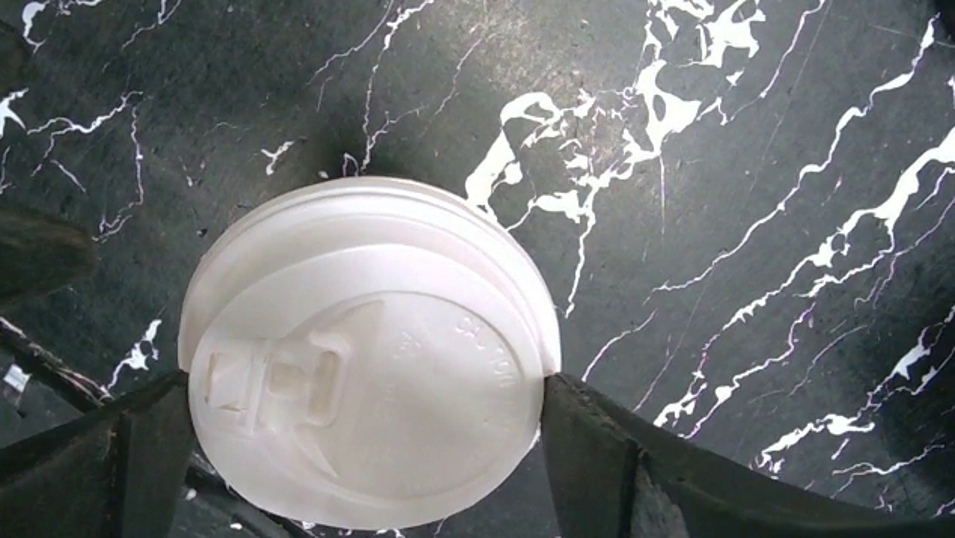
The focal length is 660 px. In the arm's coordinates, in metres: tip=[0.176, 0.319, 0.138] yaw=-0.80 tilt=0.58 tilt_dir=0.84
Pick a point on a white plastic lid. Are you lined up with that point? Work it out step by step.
White plastic lid: at (368, 320)
Where the gripper would land: (364, 385)
Gap right in the image ≈ 0.002 m
Gap up in the image ≈ 0.019 m
Image right, in the arm's axes = (cos(yaw), sin(yaw)) = (cos(-0.80), sin(-0.80)) = (0.697, -0.717)
Image up, in the arm's axes = (-sin(yaw), cos(yaw)) = (0.717, 0.697)
Move = gap right * image right + gap up * image up = 0.002 * (0.697, -0.717) + 0.019 * (0.717, 0.697) = (0.015, 0.012) m
Goal = tip + move = (0.176, 0.319) + (0.015, 0.012) = (0.191, 0.331) m
Length of the move = sqrt(0.015^2 + 0.012^2) = 0.019 m
Lined up (within 0.02 m)? 0.019 < 0.02, so yes
